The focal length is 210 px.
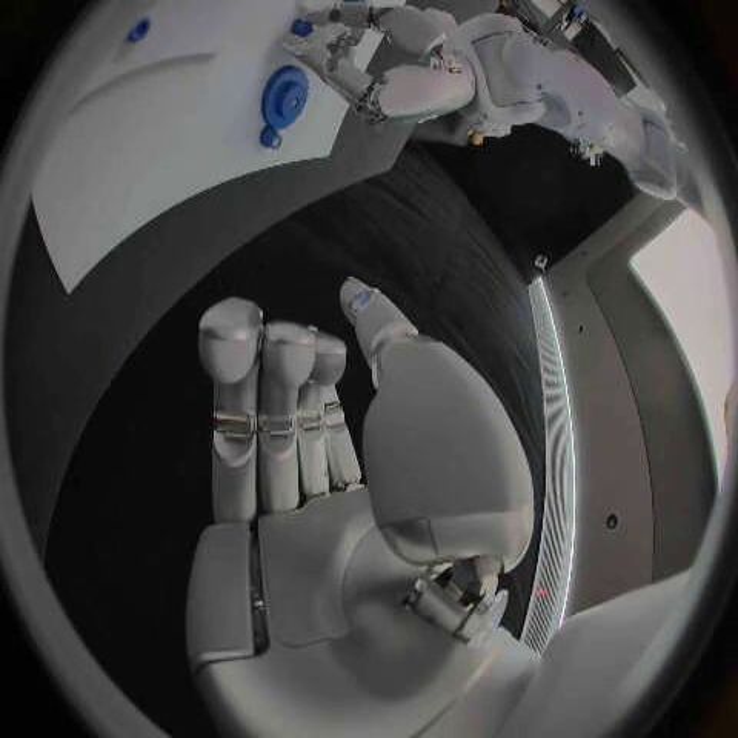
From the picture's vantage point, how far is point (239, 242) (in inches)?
10.34

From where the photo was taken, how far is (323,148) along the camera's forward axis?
0.27 metres

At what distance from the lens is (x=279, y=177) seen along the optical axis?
0.25 meters

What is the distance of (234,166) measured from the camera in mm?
157

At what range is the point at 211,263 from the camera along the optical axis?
23.3 cm

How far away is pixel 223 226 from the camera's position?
215 millimetres

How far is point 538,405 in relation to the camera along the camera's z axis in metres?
1.41

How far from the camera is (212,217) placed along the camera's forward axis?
0.19 metres

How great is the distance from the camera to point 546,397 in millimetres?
1537
